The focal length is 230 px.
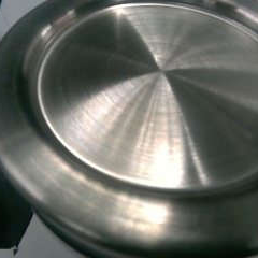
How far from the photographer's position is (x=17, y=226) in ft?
0.233

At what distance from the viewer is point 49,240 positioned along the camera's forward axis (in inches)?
6.12

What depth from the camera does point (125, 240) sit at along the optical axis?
0.173 feet

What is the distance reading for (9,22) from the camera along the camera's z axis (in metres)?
0.313

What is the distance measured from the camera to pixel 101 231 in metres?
0.054

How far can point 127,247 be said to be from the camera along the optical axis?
2.05 inches

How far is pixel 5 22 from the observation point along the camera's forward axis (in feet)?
1.023

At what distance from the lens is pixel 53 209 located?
0.056m

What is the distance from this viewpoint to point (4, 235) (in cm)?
6.7
